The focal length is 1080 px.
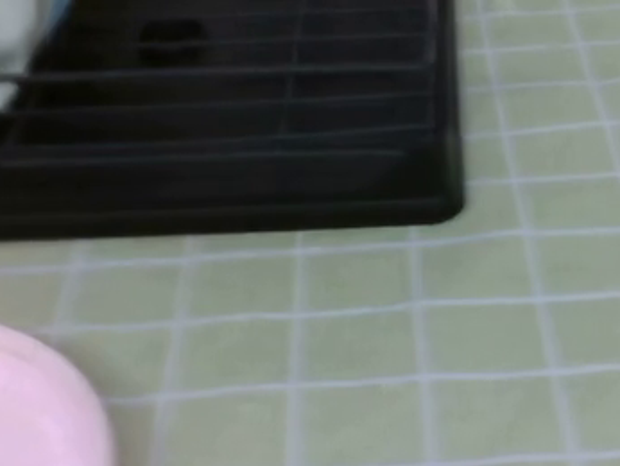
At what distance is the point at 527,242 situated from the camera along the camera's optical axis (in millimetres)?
425

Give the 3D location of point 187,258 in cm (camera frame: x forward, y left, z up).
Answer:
(43.4, 4.8, -1.0)

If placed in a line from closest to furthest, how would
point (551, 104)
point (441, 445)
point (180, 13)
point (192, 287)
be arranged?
point (441, 445), point (192, 287), point (551, 104), point (180, 13)

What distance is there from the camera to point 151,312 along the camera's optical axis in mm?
413

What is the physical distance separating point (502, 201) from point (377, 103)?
0.072 metres

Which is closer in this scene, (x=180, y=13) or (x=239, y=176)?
(x=239, y=176)

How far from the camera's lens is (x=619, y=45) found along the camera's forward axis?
20.77 inches

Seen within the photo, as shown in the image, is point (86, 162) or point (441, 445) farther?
point (86, 162)

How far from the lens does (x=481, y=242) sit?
0.427 m

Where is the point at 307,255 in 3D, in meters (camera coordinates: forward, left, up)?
(0.430, 0.001, -0.009)

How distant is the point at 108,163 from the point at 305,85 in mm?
96

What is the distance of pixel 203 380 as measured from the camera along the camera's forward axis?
386 mm

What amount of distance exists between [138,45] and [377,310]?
0.209m

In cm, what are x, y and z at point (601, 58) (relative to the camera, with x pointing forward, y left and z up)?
(52.1, -14.0, 8.4)

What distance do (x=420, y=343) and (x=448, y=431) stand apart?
1.62 inches

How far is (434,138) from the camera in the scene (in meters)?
0.454

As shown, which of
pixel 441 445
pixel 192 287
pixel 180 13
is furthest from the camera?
pixel 180 13

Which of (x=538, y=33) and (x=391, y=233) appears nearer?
(x=391, y=233)

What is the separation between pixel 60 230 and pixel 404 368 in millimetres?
155

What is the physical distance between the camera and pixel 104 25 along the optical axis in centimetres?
56.5

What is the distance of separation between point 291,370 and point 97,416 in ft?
0.222

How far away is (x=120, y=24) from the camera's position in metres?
0.565

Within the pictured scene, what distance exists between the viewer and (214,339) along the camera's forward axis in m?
0.400
